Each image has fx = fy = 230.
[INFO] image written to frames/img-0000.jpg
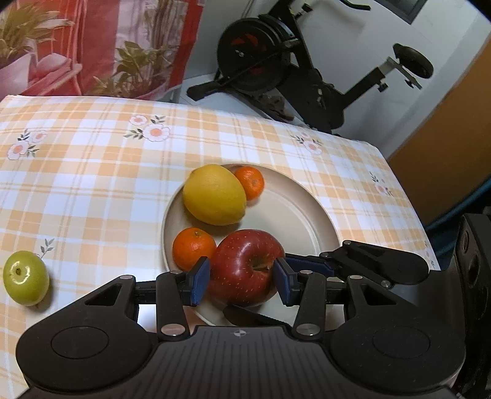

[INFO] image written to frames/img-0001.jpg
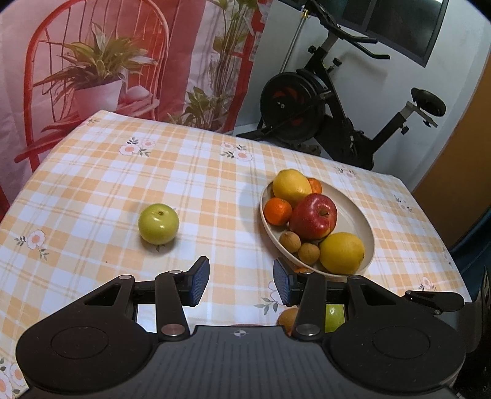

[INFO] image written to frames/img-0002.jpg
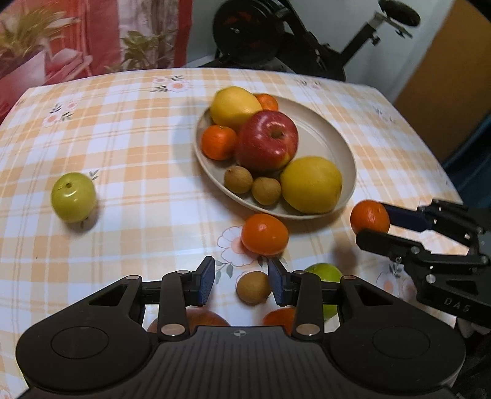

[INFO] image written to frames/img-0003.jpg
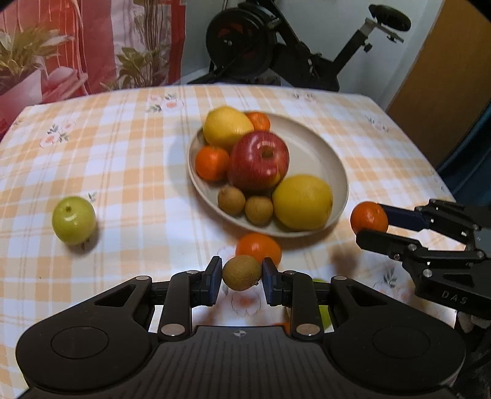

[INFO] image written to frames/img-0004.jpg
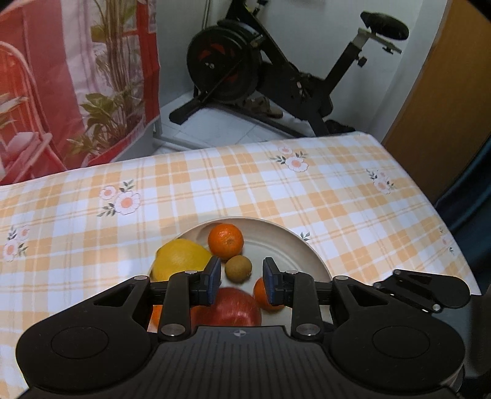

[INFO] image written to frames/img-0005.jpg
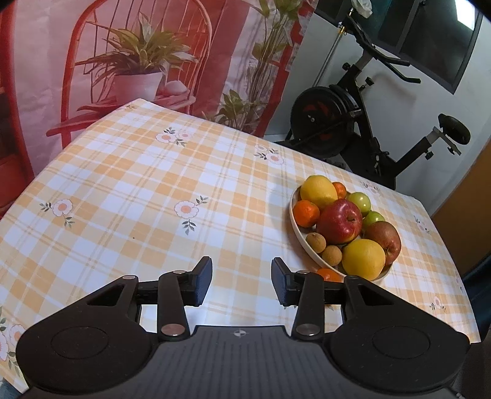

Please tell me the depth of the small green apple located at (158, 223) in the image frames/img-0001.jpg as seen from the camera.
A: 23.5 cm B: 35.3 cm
A
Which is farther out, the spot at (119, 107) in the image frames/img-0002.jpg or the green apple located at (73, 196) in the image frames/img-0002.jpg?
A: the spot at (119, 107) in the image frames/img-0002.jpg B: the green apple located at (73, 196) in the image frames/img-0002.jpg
A
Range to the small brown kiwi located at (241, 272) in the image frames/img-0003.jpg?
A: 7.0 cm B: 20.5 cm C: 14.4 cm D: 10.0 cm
C
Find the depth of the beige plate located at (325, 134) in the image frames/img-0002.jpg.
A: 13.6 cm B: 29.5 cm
B
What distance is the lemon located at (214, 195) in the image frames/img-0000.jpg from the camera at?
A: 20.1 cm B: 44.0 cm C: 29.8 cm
A
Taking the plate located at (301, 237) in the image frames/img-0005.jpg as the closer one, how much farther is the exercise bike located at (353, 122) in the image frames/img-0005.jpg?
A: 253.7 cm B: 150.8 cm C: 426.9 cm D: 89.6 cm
D
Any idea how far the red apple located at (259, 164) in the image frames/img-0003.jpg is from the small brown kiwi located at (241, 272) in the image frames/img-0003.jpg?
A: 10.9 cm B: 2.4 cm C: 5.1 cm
A
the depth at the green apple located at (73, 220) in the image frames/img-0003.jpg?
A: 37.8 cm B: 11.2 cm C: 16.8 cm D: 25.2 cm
C
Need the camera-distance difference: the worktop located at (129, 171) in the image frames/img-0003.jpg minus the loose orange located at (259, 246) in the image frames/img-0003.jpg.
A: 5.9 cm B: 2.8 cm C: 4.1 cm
A
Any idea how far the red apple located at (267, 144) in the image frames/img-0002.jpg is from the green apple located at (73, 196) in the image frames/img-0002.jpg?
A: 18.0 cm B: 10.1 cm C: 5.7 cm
A
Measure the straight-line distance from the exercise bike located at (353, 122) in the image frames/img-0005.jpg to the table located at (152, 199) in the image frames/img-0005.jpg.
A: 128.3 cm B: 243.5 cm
A
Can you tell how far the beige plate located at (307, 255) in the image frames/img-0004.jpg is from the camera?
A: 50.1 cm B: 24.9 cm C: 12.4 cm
B
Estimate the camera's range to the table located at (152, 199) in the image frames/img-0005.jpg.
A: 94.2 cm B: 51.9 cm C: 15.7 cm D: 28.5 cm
D
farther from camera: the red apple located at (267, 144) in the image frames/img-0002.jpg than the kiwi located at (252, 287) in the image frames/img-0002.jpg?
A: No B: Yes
B
